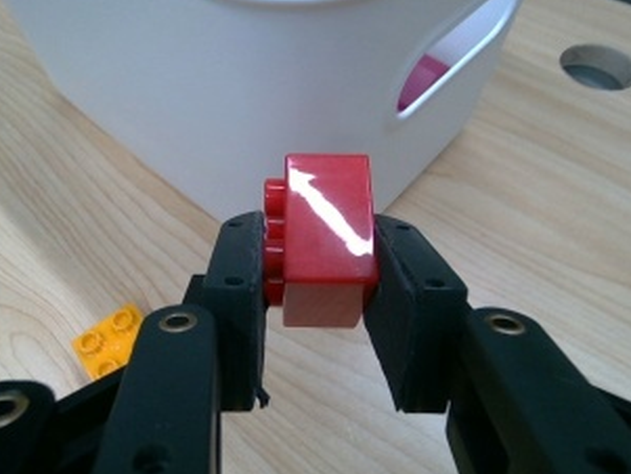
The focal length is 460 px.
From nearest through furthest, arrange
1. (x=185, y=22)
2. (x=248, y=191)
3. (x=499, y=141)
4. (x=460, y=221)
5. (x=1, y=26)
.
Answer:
(x=185, y=22) → (x=248, y=191) → (x=460, y=221) → (x=499, y=141) → (x=1, y=26)

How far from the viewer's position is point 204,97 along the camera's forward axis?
149mm

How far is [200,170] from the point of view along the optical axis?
0.201 metres

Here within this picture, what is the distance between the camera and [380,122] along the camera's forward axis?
0.520 feet

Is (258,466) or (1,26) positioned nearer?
(258,466)

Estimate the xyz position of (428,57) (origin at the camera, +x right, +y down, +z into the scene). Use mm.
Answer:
(67, -108, 279)

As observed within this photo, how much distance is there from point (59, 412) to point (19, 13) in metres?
0.252

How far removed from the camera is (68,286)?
0.747 feet

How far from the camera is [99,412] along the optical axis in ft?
0.205

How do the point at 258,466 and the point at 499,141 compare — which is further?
the point at 499,141

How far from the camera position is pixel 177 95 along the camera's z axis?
0.164 m

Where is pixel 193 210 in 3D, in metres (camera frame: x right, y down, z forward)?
(-0.069, -0.015, 0.255)

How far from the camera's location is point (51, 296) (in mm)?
225

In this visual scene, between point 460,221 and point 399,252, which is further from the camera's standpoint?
point 460,221

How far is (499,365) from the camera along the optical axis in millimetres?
63

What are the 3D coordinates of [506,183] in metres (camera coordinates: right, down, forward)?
(0.108, -0.030, 0.268)

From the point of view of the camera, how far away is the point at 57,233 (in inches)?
9.66

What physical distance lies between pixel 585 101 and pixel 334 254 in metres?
0.288

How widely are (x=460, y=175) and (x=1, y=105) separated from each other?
312 millimetres

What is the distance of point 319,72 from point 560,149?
0.216 meters

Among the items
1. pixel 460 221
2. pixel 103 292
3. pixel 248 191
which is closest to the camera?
pixel 248 191

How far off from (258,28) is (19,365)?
0.194 metres

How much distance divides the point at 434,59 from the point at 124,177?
7.87 inches
